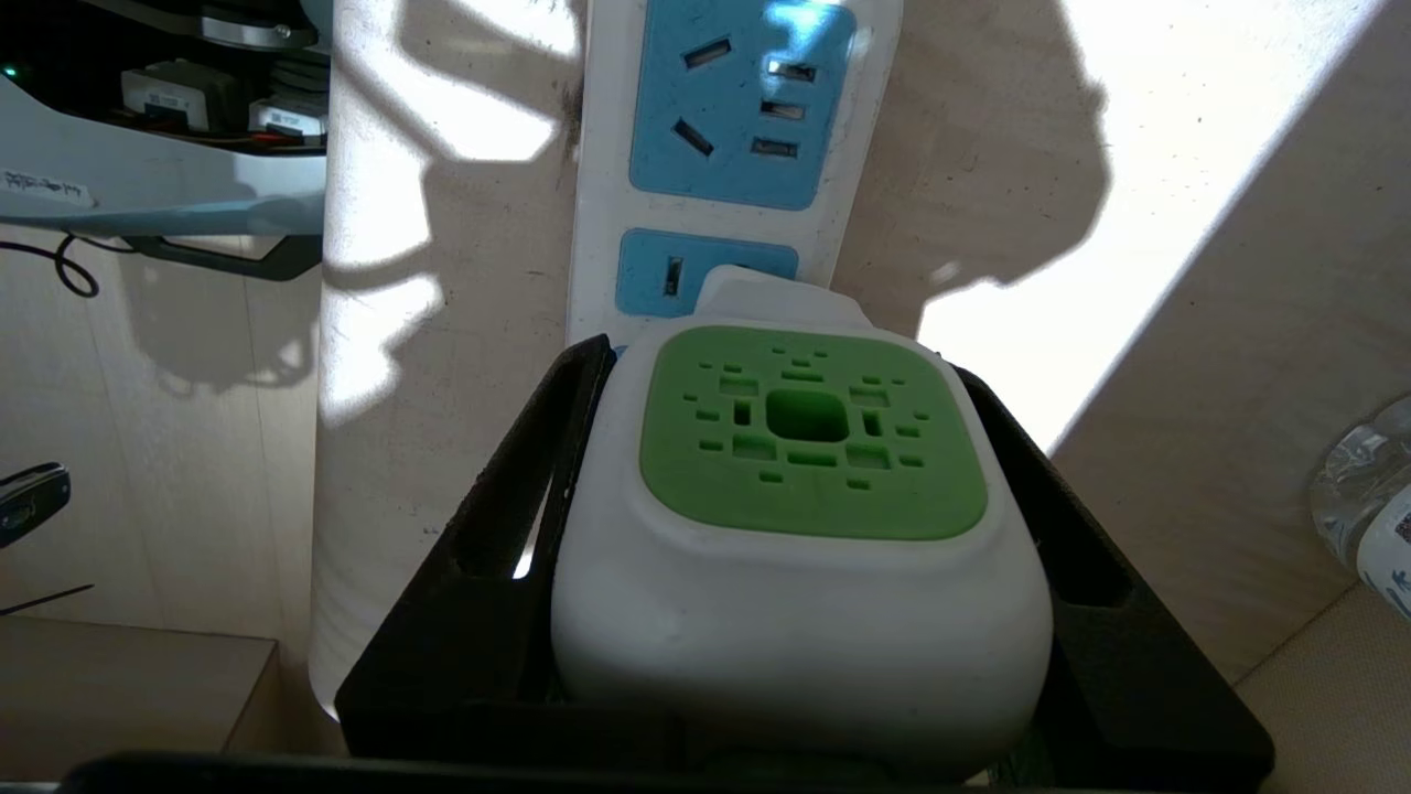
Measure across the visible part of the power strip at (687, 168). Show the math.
Actual span ≈ 5.4 cm
Opposite edges: (578, 162), (859, 179)
Span in pixels = √((859 − 578)² + (179 − 162)²) = 282 px
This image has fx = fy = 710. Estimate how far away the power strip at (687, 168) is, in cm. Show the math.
Distance = focal length × actual span / span in pixels = 710 × 5.4 / 282 = 13.6 cm
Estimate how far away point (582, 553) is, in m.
0.07
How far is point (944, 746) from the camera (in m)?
0.07
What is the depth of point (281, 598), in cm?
125.3
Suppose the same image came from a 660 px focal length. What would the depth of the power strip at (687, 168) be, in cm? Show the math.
Distance = focal length × actual span / span in pixels = 660 × 5.4 / 282 = 12.6 cm
